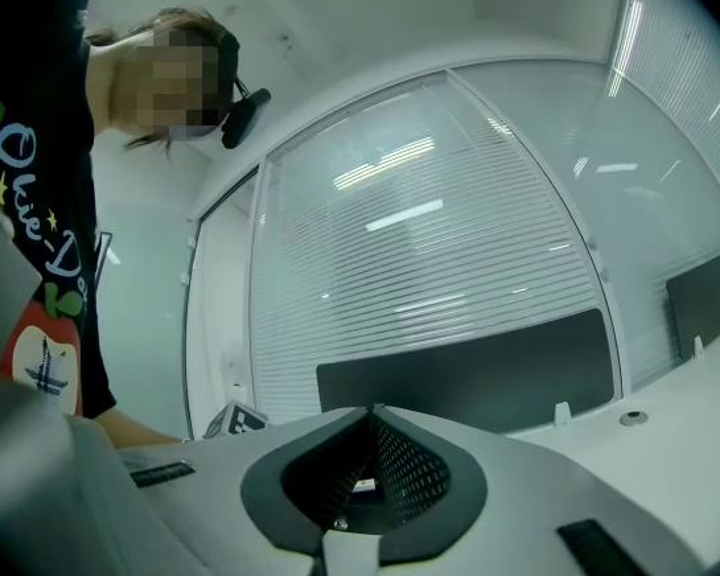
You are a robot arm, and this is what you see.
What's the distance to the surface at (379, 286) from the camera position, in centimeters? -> Maybe 60.0 centimeters.
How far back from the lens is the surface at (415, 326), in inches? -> About 20.5 inches from the camera.
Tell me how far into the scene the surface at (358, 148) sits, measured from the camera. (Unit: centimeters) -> Its depth is about 82.5 centimeters.
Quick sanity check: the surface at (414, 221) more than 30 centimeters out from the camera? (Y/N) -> Y
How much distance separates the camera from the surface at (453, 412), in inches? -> Close to 15.2 inches.
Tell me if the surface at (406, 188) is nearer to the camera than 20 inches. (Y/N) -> N
